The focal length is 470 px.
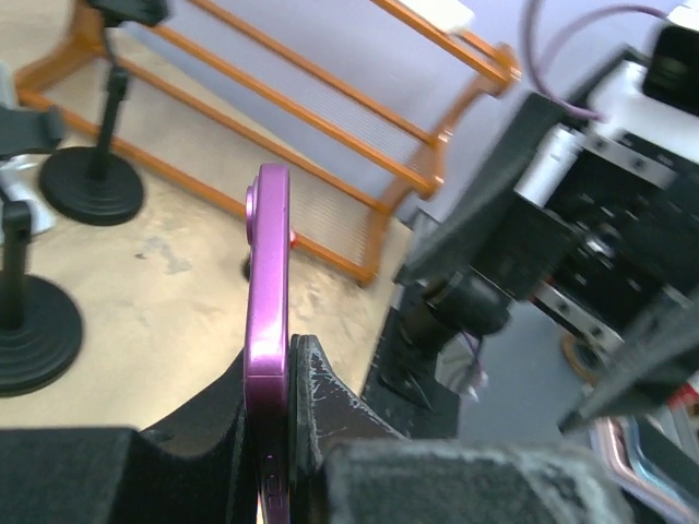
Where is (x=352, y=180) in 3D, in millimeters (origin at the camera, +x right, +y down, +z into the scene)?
(3, -135, 785)

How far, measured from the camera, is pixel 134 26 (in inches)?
29.26

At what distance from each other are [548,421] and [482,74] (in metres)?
0.468

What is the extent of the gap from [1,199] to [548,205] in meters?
0.324

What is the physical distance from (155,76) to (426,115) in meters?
0.415

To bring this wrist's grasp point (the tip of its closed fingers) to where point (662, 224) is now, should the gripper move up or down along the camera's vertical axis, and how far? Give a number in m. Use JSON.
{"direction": "up", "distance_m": 0.044}

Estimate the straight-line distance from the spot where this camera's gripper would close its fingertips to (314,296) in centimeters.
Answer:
43.7

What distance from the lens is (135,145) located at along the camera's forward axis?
1.894ft

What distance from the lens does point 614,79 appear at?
0.240 metres

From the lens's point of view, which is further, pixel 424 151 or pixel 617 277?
pixel 424 151

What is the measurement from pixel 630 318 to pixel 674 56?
12.1cm

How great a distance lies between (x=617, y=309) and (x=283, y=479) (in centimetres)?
21.1

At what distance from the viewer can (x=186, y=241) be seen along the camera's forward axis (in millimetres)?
528

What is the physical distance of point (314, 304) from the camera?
57.4 cm

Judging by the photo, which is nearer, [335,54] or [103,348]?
[103,348]

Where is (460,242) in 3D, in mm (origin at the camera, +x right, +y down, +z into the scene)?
(56, -10, 243)

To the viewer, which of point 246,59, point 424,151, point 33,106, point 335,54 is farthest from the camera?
point 335,54

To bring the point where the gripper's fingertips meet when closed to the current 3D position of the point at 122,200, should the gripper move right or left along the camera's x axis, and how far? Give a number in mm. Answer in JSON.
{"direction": "left", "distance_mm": 230}

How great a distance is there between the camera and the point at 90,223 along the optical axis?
18.48 inches

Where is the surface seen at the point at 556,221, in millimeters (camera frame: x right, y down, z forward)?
(105, -21, 247)

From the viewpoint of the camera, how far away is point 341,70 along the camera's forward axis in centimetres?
74.3

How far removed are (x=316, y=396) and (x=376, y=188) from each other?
70.2cm

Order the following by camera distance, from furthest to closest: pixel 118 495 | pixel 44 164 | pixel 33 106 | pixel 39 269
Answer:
pixel 33 106
pixel 44 164
pixel 39 269
pixel 118 495

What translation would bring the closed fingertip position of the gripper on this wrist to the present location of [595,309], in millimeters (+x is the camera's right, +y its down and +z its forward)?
(148, -2, 108)

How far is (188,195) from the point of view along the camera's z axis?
57.6 centimetres

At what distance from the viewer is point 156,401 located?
1.298 feet
